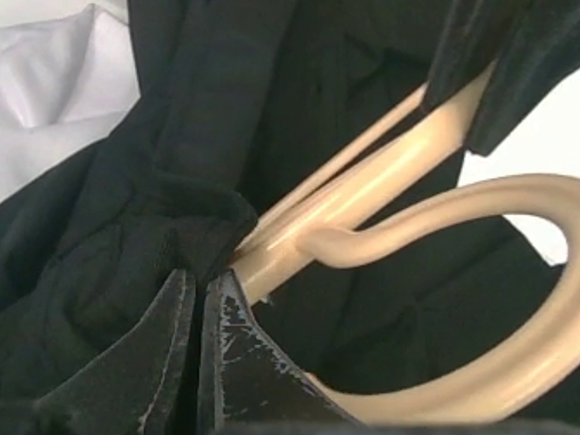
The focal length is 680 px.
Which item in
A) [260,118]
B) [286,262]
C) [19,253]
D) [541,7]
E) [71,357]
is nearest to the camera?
[541,7]

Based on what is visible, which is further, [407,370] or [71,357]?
[407,370]

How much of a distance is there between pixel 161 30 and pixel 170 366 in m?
0.276

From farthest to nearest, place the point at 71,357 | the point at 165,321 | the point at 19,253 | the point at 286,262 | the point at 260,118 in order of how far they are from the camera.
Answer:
the point at 260,118 → the point at 19,253 → the point at 71,357 → the point at 286,262 → the point at 165,321

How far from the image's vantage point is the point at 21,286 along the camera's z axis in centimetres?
25.2

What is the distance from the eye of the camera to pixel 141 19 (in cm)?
34.0

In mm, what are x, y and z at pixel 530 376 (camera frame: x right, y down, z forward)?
(41, 27, 121)

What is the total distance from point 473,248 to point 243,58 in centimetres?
13.4

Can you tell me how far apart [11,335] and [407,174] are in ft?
0.514

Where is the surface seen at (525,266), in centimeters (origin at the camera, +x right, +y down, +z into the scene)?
(10.4, 2.1, 30.9)

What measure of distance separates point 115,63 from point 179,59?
0.062m

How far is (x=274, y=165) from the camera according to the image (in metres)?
0.329

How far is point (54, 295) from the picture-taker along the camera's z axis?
0.762ft

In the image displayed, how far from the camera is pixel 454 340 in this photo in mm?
298

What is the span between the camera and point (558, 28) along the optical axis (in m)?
0.148

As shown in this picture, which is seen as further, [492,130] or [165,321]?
[492,130]

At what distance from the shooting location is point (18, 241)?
254mm

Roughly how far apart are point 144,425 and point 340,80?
31.4 centimetres

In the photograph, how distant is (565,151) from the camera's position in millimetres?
411

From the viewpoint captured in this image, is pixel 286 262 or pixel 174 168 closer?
pixel 286 262

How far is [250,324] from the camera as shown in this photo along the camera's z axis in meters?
0.109

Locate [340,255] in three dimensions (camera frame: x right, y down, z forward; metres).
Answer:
(0.012, 0.009, 0.165)
